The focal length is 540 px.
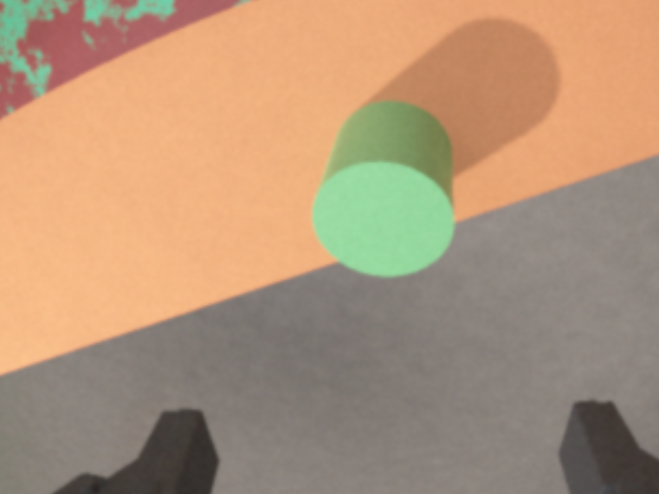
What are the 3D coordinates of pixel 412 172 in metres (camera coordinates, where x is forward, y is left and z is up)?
(0.178, -0.028, 0.025)

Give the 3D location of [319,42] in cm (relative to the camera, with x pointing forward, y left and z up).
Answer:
(20.3, 0.5, 8.1)

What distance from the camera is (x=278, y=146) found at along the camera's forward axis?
0.782 ft

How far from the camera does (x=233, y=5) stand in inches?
7.75

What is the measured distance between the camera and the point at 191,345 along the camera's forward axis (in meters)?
1.524

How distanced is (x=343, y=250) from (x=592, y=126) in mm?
117

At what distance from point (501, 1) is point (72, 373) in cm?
197.9

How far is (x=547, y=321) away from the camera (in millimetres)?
1231

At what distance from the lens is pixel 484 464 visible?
1.730 meters

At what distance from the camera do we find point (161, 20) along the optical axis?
0.672 ft

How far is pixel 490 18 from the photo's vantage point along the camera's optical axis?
7.26 inches

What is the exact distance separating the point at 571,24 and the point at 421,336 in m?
1.205

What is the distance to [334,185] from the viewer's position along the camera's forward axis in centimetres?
18.7

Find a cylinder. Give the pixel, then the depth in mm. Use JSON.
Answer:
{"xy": [386, 191], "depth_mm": 185}
